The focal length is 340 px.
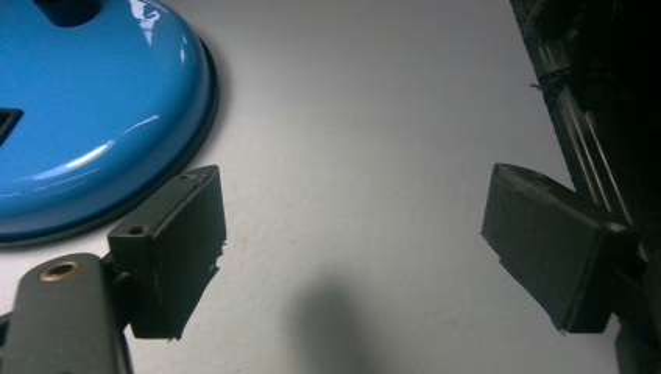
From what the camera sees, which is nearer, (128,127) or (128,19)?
(128,127)

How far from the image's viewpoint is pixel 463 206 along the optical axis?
141 millimetres

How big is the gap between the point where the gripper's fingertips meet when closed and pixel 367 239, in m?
0.02

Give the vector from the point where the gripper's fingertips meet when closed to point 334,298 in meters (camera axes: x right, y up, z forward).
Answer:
(-0.007, -0.032, 0.009)

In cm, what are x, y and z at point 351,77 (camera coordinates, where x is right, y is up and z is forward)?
(1.2, 5.8, 17.8)

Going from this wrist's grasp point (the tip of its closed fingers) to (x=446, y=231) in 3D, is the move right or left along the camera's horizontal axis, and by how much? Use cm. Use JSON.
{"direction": "right", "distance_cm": 3.8}

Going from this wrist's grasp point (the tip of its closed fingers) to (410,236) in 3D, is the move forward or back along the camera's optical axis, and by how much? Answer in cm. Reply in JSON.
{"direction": "forward", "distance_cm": 2.1}

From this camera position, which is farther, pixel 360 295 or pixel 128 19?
pixel 128 19

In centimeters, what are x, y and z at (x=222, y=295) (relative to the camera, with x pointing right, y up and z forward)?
(-3.8, -3.9, 12.1)

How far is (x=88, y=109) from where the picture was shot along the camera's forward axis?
0.13m

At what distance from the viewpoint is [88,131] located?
0.422 feet

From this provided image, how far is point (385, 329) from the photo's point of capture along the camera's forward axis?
0.382 feet

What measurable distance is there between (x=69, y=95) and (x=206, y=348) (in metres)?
0.12

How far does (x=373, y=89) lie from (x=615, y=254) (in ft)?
0.43

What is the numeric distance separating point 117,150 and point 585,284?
0.15 metres

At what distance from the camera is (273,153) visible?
0.15 m

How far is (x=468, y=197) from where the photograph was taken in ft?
0.47

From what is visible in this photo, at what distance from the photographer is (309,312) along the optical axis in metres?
0.12

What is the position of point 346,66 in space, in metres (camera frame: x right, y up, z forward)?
(0.010, 0.066, 0.182)

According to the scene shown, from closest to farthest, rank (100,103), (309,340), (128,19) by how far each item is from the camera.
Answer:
(309,340)
(100,103)
(128,19)

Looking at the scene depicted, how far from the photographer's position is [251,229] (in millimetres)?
134

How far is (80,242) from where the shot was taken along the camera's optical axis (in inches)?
5.15

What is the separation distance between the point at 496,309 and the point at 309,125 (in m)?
0.11

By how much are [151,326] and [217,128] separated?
109mm

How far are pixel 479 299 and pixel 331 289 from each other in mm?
54

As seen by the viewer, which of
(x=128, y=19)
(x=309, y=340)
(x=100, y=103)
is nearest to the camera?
(x=309, y=340)

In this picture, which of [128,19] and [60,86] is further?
[128,19]
